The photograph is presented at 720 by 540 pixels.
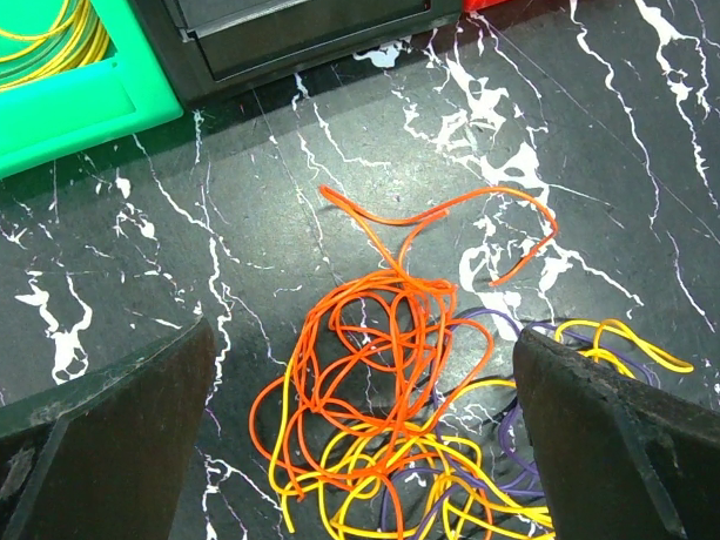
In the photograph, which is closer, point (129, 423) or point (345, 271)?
point (129, 423)

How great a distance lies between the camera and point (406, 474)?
0.232m

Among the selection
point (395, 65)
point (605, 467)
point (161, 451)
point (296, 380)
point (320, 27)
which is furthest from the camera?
point (395, 65)

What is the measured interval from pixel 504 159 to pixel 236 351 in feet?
0.499

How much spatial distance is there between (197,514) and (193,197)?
0.466ft

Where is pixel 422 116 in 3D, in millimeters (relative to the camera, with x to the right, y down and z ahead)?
(29, -71, 236)

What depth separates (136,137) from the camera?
0.748ft

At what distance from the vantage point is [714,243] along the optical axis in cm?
24.3

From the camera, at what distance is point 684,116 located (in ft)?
0.798

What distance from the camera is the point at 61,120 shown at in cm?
19.0

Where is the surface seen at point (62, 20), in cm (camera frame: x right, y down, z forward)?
(-12.9, -10.9, 22.2)

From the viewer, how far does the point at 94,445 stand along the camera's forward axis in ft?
0.281

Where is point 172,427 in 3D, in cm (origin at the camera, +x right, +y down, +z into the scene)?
(-4.4, 3.7, 11.8)

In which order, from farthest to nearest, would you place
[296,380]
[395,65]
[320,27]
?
[395,65]
[296,380]
[320,27]

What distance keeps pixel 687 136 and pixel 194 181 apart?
23.6cm

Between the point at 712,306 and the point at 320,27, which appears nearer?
the point at 320,27

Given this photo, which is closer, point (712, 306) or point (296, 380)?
point (296, 380)

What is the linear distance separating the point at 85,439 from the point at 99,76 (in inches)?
5.81

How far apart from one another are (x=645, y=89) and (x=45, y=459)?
275 mm

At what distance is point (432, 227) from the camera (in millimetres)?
235

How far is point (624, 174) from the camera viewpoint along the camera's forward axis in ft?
0.790

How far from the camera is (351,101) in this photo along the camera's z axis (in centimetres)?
23.4

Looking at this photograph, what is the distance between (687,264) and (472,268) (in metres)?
0.107
